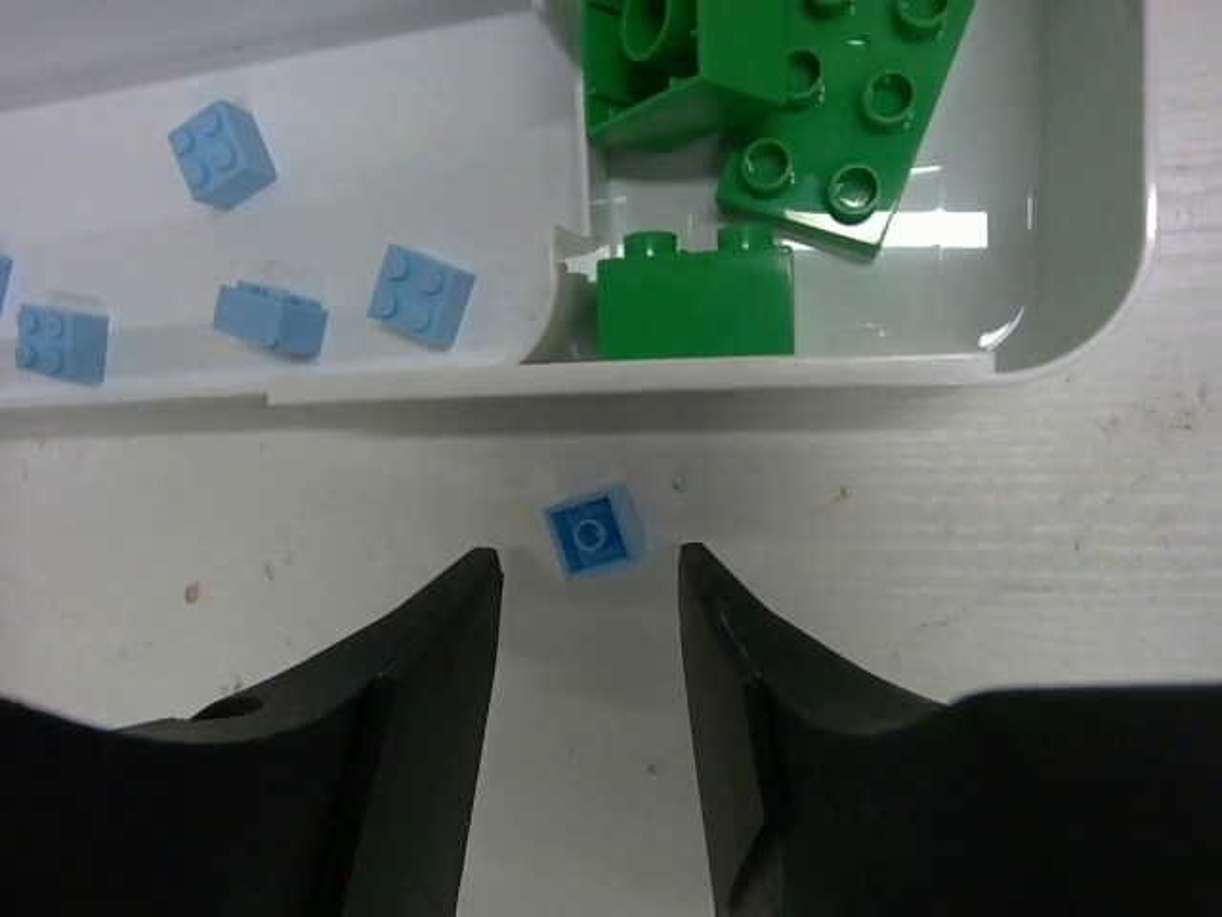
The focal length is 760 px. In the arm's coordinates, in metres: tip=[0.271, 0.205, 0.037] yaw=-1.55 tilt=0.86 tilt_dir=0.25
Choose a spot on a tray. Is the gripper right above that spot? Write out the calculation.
Tray: pixel (860, 373)
Where the gripper would land: (596, 556)
Offset right in the picture: about 0.050 m
Offset up in the picture: about 0.033 m
Picture right, in the arm's axes = (cos(yaw), sin(yaw)) = (cos(-1.55), sin(-1.55)) = (0.021, -1.000)
Picture up, in the arm's axes = (-sin(yaw), cos(yaw)) = (1.000, 0.021)
Move = offset right * picture right + offset up * picture up = 0.050 * (0.021, -1.000) + 0.033 * (1.000, 0.021) = (0.034, -0.049) m
Goal = tip + move = (0.271, 0.205) + (0.034, -0.049) = (0.305, 0.156) m
Distance to move = sqrt(0.034^2 + (-0.049)^2) = 0.060 m
Lined up (within 0.02 m)? 0.060 >= 0.02, so no
